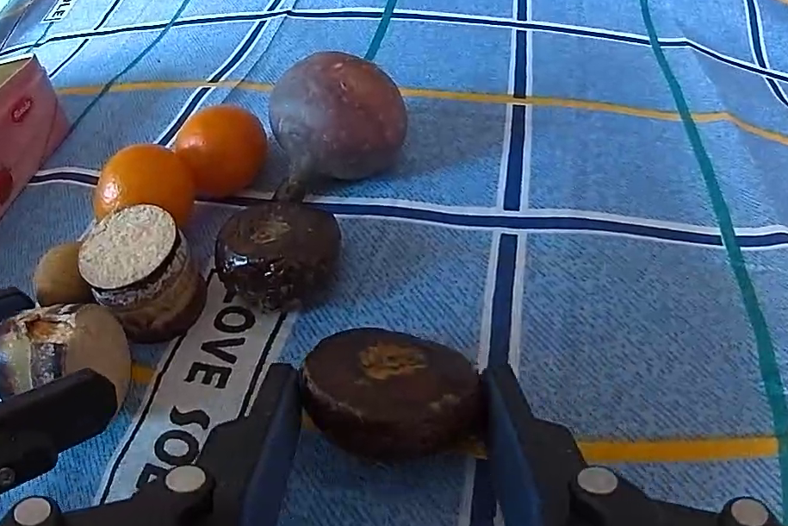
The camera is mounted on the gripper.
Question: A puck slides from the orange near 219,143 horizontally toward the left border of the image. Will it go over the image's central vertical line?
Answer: no

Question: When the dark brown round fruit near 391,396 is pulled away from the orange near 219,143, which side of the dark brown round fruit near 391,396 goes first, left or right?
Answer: right

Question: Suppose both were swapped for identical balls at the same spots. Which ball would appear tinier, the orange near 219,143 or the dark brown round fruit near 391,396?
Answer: the orange

